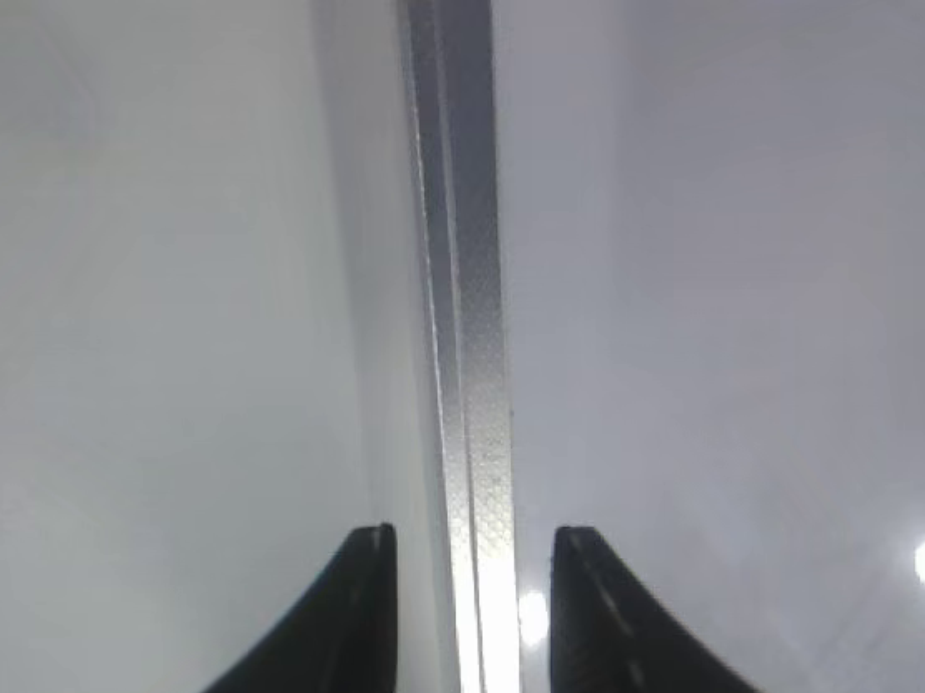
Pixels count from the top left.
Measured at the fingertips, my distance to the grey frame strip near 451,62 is 0.096 m.
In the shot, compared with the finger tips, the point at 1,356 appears higher.
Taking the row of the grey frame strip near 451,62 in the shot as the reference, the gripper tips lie below it.
